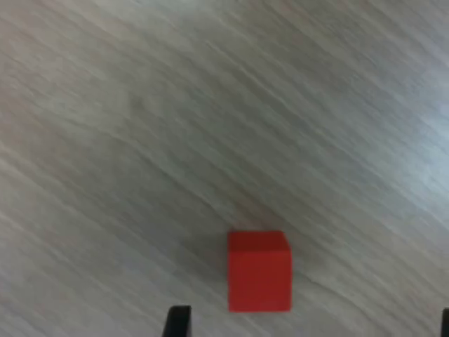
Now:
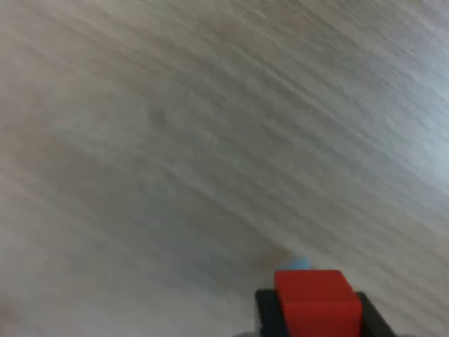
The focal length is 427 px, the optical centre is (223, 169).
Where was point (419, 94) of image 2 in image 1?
[378, 97]
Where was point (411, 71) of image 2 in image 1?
[370, 76]
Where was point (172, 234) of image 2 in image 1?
[145, 213]
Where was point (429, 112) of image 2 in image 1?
[386, 115]
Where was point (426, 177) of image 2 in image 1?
[382, 175]
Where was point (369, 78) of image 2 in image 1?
[331, 80]
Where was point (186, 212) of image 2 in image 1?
[158, 194]
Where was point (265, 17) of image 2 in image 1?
[239, 19]
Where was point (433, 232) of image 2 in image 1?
[388, 228]
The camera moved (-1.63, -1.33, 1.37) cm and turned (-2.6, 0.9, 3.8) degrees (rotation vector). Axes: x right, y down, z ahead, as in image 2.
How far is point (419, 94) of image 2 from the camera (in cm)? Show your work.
In image 1: (378, 97)
Lens distortion: small
Corrected for the turn = (378, 97) rotated by (2.6, -0.9, -3.8) degrees = (366, 67)
Disparity in x = 366 - 419 = -53 px
Pixels from centre = 366 - 223 = 143 px
Depth = (focal length * move right - pixels from centre * move ahead) / disparity = (427 * (-1.63) - 143 * 1.37) / (-53) = (-696.01 - 195.91) / (-53) = -891.92 / (-53) = 16.8 cm
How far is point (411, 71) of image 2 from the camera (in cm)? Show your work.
In image 1: (370, 76)
Lens distortion: small
Corrected for the turn = (370, 76) rotated by (2.6, -0.9, -3.8) degrees = (357, 47)
Disparity in x = 357 - 411 = -54 px
Pixels from centre = 357 - 223 = 134 px
Depth = (focal length * move right - pixels from centre * move ahead) / disparity = (427 * (-1.63) - 134 * 1.37) / (-54) = (-696.01 - 183.58) / (-54) = -879.59 / (-54) = 16.3 cm
